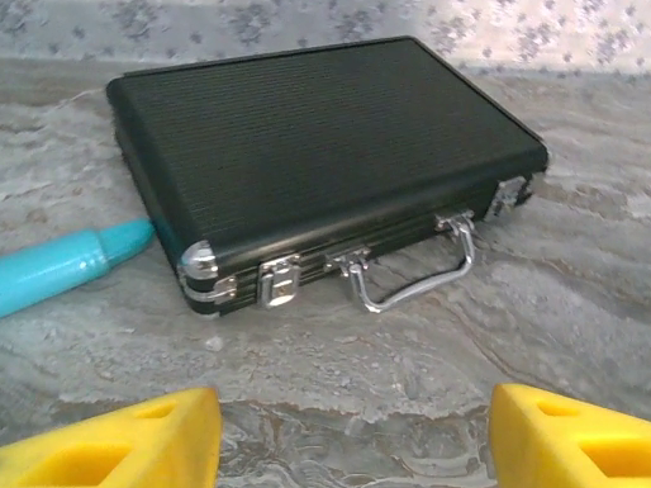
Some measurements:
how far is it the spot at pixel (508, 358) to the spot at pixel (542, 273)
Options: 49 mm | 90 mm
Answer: 90 mm
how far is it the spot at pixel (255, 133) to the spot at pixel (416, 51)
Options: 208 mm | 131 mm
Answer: 208 mm
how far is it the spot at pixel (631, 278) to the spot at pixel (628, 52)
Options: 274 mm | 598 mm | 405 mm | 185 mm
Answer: 405 mm
